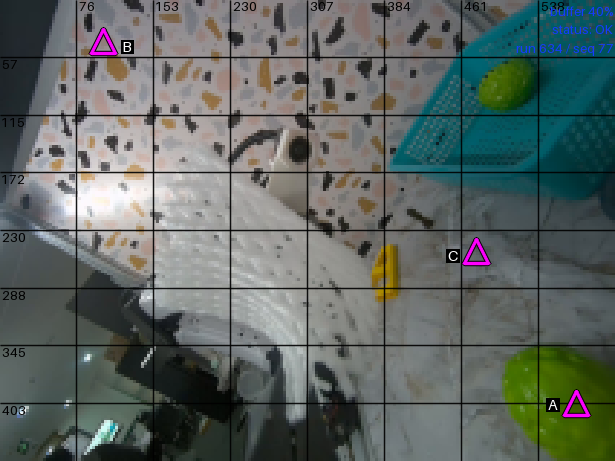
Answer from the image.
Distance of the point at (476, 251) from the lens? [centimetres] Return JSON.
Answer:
{"value_cm": 39.0}
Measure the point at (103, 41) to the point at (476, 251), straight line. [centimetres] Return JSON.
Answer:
{"value_cm": 93.5}
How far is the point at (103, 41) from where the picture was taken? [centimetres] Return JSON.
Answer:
{"value_cm": 62.8}
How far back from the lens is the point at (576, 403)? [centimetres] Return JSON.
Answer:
{"value_cm": 17.7}
